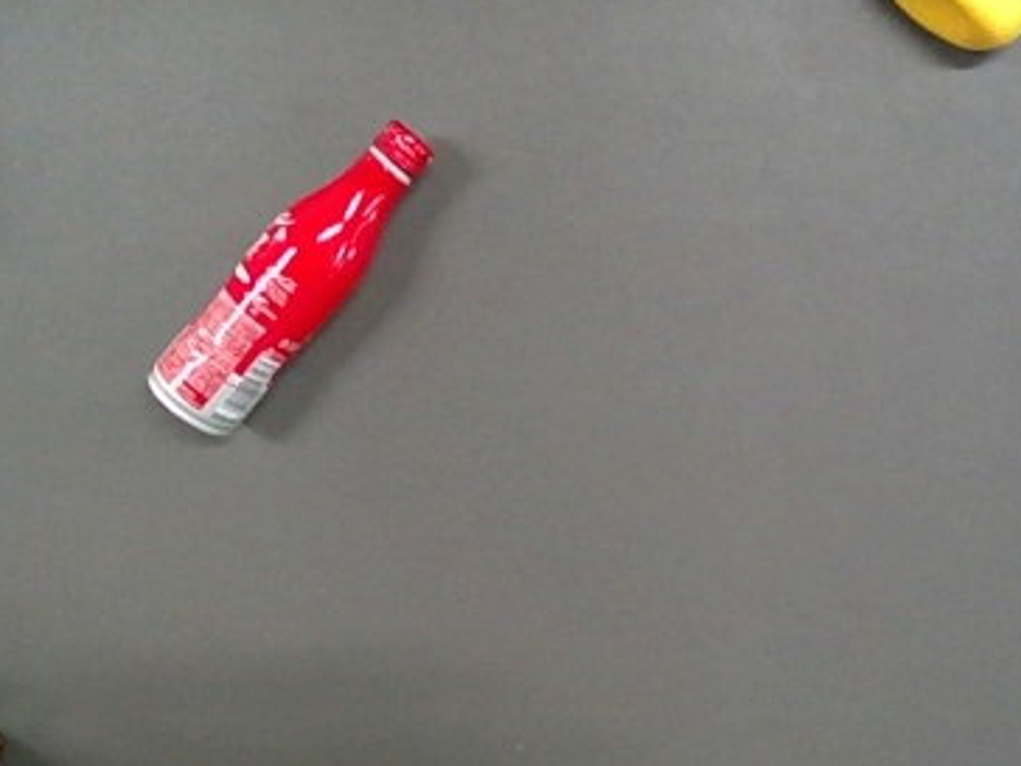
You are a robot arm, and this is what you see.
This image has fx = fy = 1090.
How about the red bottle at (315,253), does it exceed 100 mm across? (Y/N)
N
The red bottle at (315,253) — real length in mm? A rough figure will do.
190 mm
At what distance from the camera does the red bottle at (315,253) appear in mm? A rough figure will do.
540 mm
